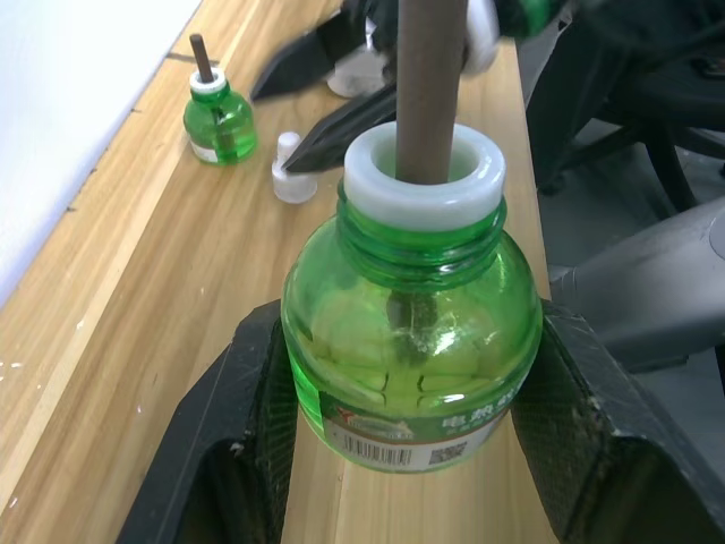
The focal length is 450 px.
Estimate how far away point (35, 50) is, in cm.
24.6
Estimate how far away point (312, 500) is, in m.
0.18
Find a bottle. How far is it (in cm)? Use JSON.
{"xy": [406, 380], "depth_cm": 6.3}
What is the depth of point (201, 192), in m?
0.28
